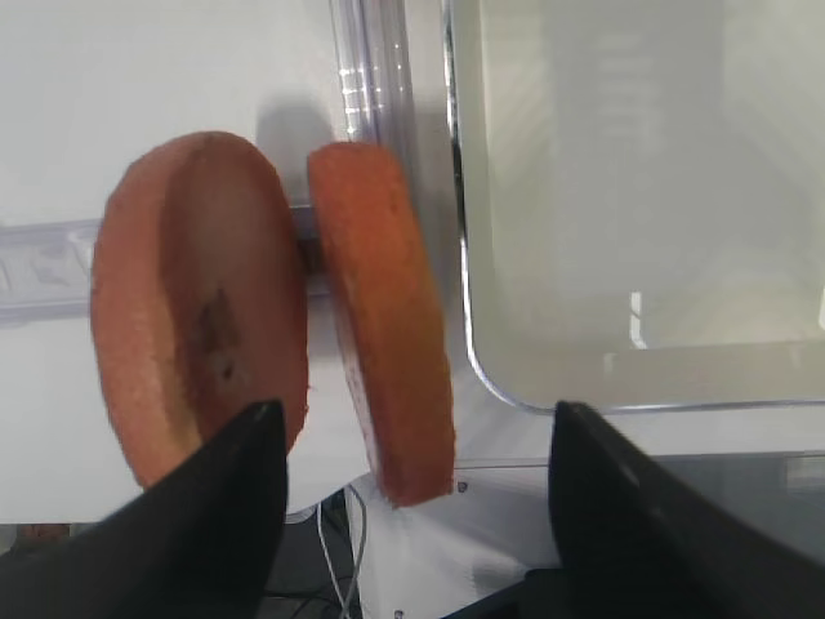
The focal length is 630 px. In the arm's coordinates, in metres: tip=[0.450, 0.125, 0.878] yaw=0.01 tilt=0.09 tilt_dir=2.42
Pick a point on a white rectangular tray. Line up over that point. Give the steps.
White rectangular tray: pixel (480, 323)
Going straight down, the gripper lands at: (421, 407)
Offset right in the picture ~ 0.016 m
Offset up in the picture ~ -0.018 m, ignoring height (the point only appears above the landing spot because of the viewpoint)
Picture right, in the arm's axes = (cos(yaw), sin(yaw)) = (cos(0.01), sin(0.01)) = (1.000, 0.010)
Picture up, in the arm's axes = (-sin(yaw), cos(yaw)) = (-0.010, 1.000)
Move = offset right * picture right + offset up * picture up = 0.016 * (1.000, 0.010) + (-0.018) * (-0.010, 1.000) = (0.016, -0.018) m
Target = tip + move = (0.450, 0.125) + (0.016, -0.018) = (0.466, 0.107) m
Distance to move = sqrt(0.016**2 + (-0.018)**2) = 0.024 m
Lined up to begin with (within 0.02 m)? 0.024 >= 0.02, so no
